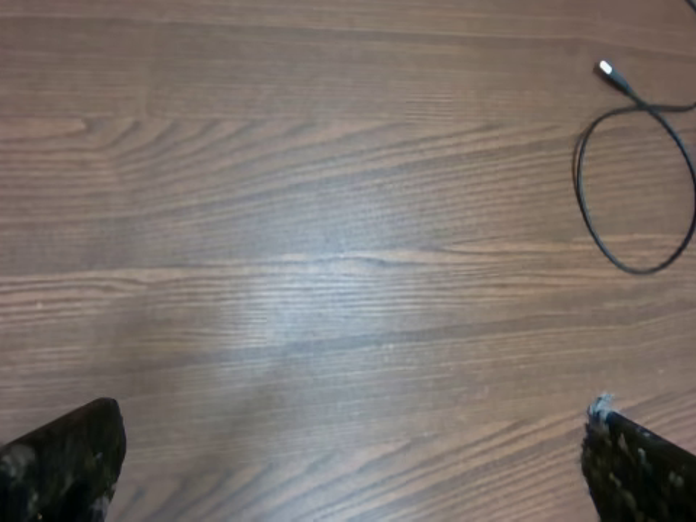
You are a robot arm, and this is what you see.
Q: From this vantage point, how far off is point (331, 419)? [inches] Roughly is fine.
A: 15 inches
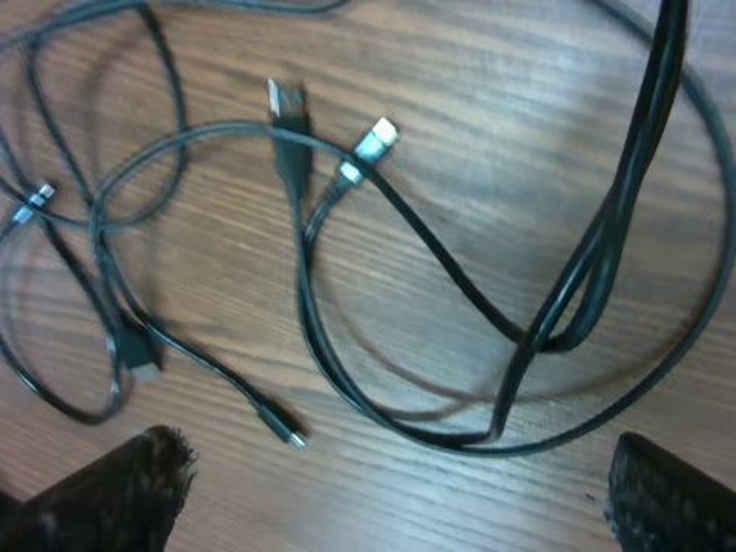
Q: From this vantage point, how far off is point (627, 356)? [inches] Roughly is fine.
A: 7 inches
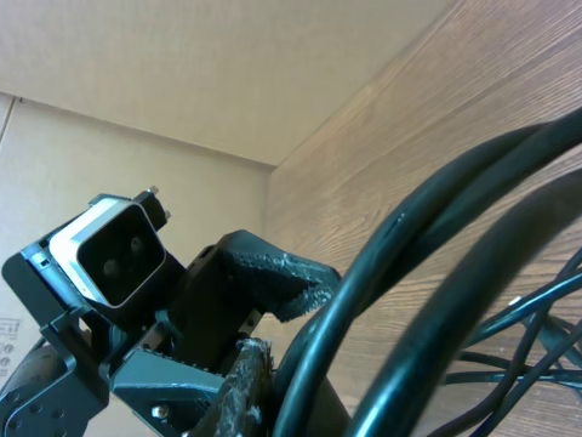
Q: From this vantage point, how far off is point (517, 325)? [inches] Roughly is fine.
A: 15 inches
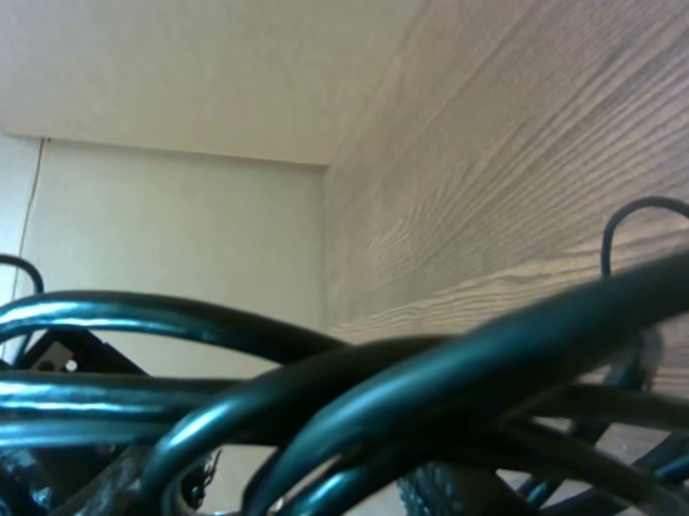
Q: From this vantage point, how far off is point (65, 164)? [inches] Roughly is fine.
A: 40 inches
